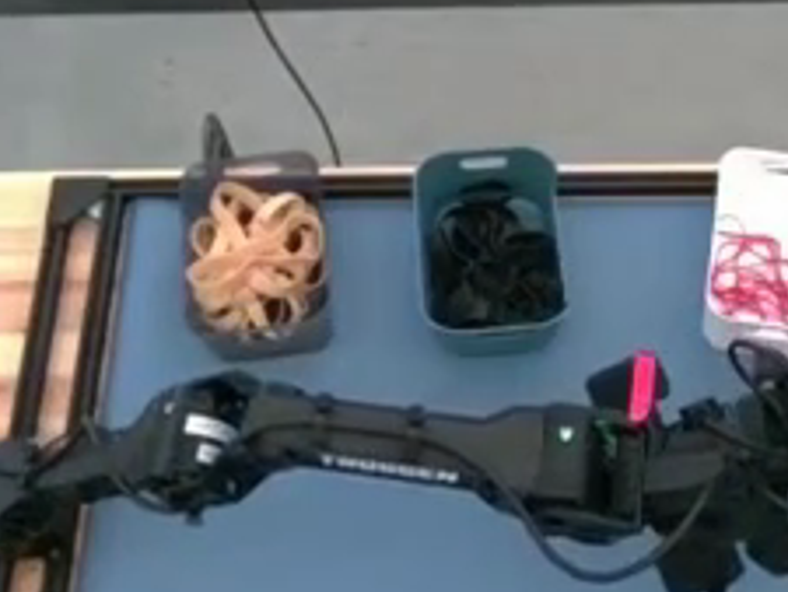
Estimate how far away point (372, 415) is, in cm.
71.8
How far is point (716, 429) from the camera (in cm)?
80.9
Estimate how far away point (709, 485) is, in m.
0.70
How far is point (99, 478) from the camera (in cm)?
80.9
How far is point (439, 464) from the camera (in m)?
0.71
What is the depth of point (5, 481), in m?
0.90
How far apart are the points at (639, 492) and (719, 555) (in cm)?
14.3
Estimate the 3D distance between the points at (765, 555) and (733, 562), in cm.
4.0
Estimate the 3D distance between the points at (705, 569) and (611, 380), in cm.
16.0
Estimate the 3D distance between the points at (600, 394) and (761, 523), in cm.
16.2
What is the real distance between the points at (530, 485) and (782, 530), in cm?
27.3
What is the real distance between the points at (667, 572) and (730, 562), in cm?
5.0
